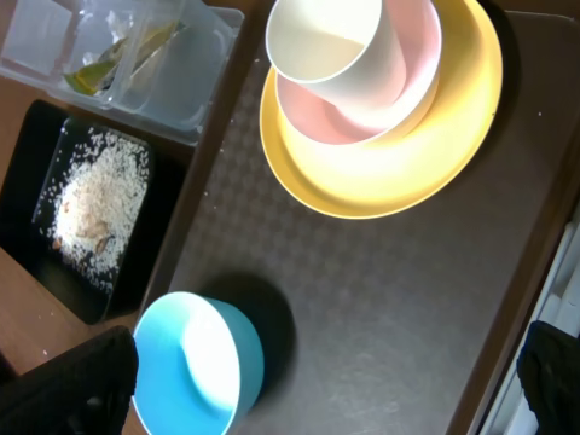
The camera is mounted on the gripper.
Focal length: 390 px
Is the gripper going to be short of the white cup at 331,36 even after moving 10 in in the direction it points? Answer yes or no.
no
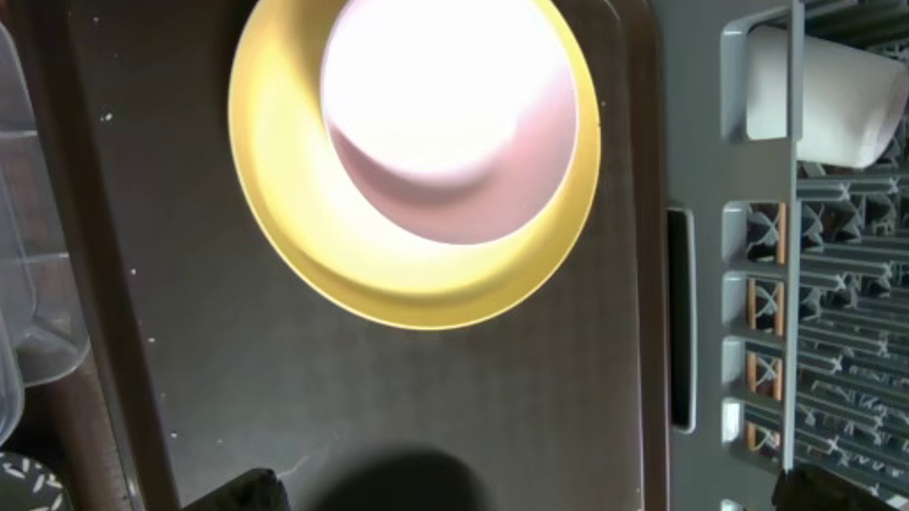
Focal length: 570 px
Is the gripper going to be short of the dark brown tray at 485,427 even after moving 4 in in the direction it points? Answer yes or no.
yes
